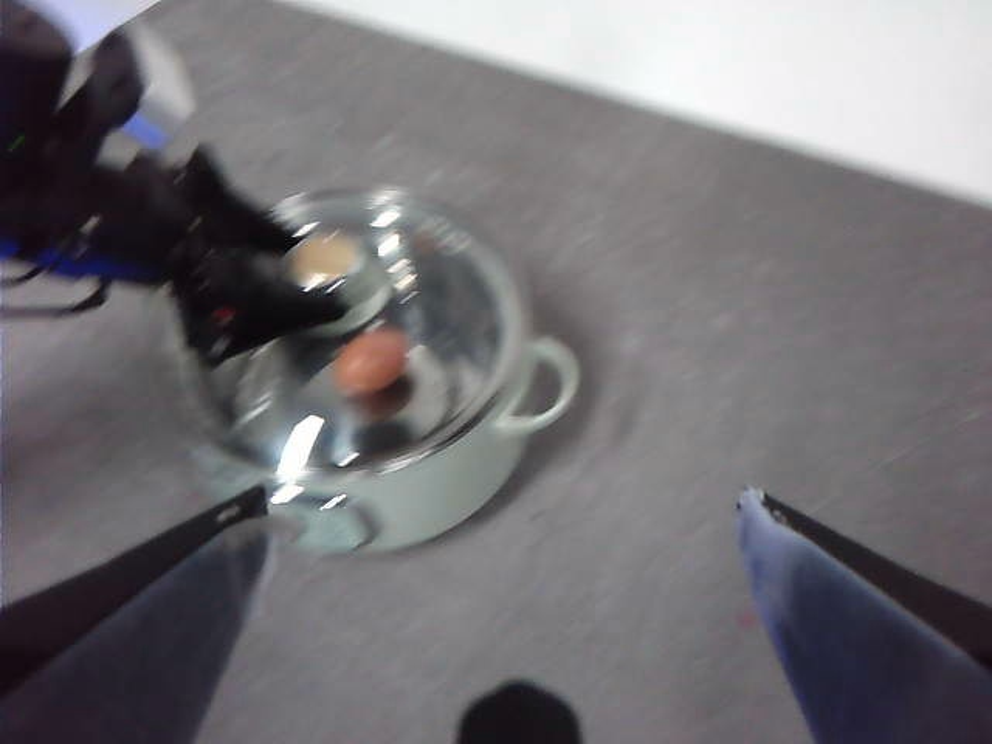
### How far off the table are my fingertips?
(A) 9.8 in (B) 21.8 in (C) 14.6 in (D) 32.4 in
(C)

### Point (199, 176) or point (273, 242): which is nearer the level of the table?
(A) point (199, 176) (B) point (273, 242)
(B)

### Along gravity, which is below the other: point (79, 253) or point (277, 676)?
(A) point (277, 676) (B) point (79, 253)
(A)

